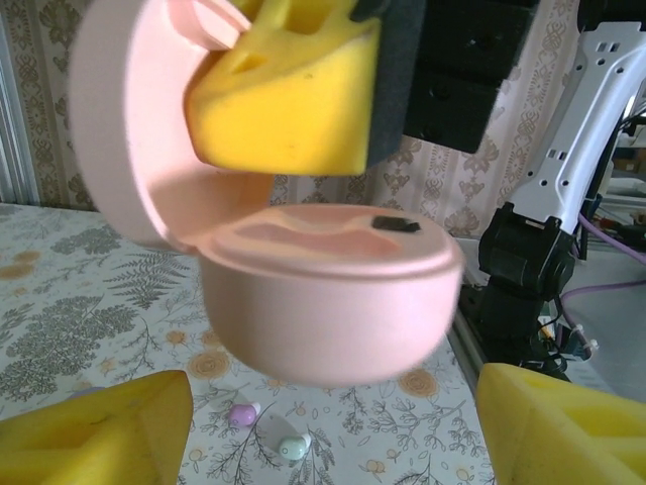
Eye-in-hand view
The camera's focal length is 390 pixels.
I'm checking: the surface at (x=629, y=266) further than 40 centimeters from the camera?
Yes
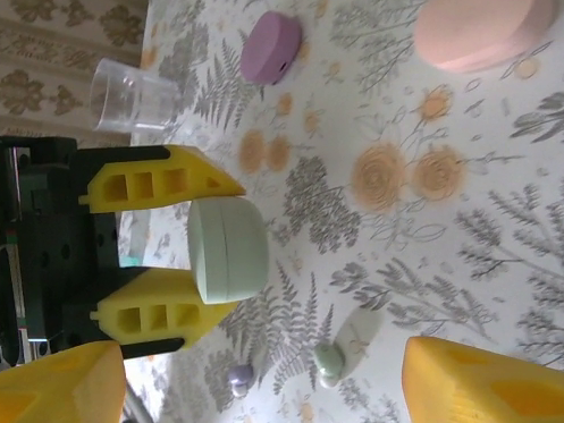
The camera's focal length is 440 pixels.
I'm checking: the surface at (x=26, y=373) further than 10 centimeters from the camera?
No
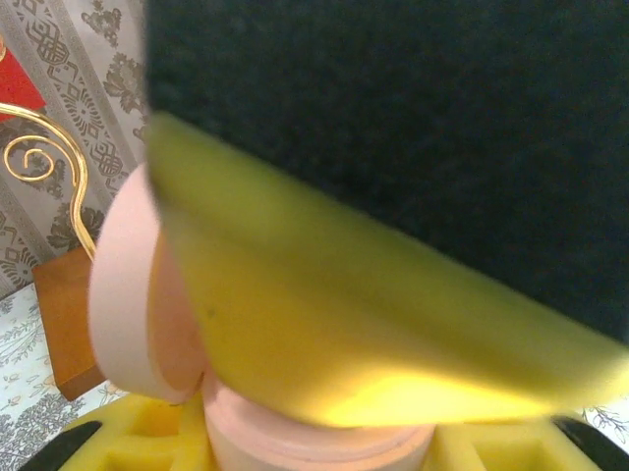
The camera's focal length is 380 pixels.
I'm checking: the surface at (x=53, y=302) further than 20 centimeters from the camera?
Yes
